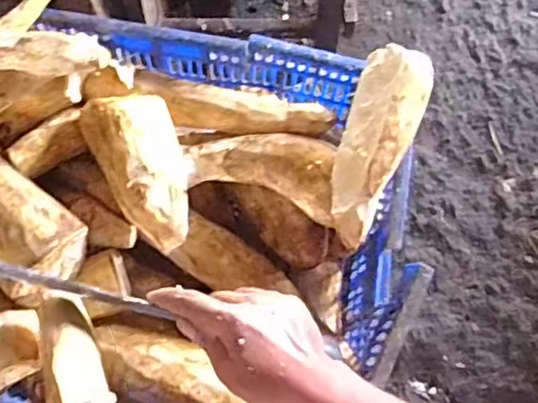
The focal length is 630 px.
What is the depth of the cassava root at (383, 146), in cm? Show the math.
Opposite edges: (413, 49), (347, 248)
True span ≈ 21.5 cm
Span in the image = √((413 − 347)² + (248 − 49)²) = 210 px
Distance from the camera = focal length × true span ÷ span in the image = 630 × 21.5 ÷ 210 = 64.5 cm
